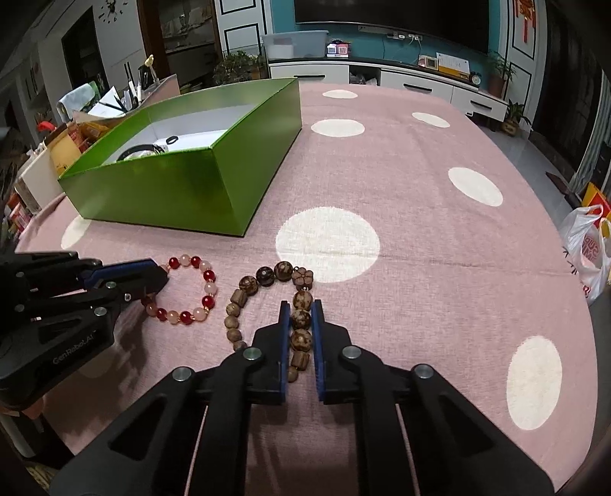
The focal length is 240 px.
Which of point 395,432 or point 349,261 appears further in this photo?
point 349,261

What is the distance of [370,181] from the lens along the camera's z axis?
0.202 metres

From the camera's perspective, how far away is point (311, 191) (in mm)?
198

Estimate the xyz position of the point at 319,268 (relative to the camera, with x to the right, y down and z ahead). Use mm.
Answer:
(11, 13, 148)

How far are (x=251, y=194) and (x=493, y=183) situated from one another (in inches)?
10.53

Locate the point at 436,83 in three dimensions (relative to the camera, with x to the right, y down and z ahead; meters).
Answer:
(1.008, -1.235, 1.228)

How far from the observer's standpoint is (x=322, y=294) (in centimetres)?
13.6

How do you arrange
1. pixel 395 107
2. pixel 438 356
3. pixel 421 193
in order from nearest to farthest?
pixel 438 356 → pixel 421 193 → pixel 395 107

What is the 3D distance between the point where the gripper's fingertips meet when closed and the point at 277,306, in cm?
1.6

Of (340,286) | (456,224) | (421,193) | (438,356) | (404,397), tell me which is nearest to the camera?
(404,397)

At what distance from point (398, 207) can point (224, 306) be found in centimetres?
15.1

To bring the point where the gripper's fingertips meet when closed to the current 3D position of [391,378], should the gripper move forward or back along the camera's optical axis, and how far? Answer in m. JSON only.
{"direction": "back", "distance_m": 0.060}

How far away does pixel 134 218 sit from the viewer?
182 millimetres

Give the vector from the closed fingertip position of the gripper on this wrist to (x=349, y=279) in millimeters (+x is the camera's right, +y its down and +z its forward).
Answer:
(28, -17, 12)

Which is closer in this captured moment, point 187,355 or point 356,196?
point 187,355

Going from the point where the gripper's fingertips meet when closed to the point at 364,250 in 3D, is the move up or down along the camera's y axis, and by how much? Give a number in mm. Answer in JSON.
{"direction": "up", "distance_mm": 34}

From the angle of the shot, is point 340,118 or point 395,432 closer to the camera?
point 395,432

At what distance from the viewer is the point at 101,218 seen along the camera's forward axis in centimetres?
20.1

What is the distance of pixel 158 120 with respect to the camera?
30.0cm

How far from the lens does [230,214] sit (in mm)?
150

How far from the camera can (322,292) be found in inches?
5.39

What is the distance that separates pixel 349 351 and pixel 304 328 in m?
0.046

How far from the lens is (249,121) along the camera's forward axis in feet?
0.475

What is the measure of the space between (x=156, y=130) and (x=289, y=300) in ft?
1.274

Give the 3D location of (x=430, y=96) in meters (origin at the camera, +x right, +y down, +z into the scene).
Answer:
(0.299, -0.351, 0.402)

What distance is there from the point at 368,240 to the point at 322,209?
0.045 metres

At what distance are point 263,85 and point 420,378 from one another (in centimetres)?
32.1
